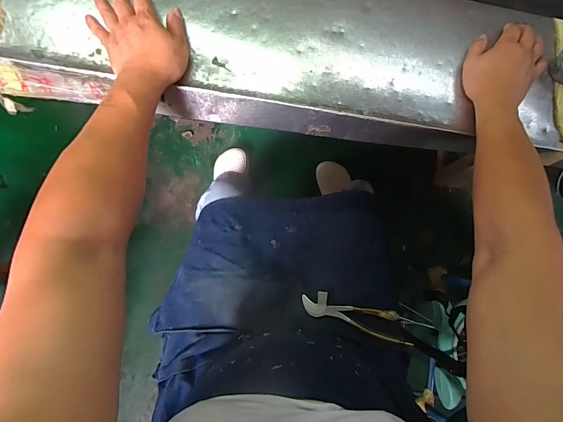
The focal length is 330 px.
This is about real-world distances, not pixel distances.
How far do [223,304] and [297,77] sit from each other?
37.5 cm

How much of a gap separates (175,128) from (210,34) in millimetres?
752

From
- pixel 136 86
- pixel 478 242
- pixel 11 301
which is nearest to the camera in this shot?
pixel 11 301

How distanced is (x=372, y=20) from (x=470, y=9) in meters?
0.16

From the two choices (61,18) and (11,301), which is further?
(61,18)

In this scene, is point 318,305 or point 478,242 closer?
point 478,242

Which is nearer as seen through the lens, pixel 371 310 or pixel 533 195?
pixel 533 195

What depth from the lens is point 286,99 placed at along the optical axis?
46.5 cm

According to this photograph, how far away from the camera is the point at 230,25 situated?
1.575 feet

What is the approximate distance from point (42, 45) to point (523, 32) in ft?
2.21

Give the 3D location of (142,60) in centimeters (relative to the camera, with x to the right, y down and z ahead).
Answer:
(-16.7, -18.3, 42.2)

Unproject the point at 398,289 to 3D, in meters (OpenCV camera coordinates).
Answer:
(0.496, 0.332, 1.335)

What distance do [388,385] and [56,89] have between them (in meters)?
0.65

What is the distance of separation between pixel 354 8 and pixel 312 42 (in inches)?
3.45

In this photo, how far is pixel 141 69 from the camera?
41.8cm

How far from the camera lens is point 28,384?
0.808 ft

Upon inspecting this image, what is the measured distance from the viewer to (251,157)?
1.22 meters

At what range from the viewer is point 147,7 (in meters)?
0.45

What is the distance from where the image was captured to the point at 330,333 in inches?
22.17

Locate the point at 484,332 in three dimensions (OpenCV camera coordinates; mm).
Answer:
(182, 108, 275)

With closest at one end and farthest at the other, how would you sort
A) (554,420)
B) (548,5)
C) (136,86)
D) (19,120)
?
(554,420) < (136,86) < (548,5) < (19,120)

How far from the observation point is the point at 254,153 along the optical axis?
122.3 cm

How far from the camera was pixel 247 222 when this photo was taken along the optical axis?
24.62 inches
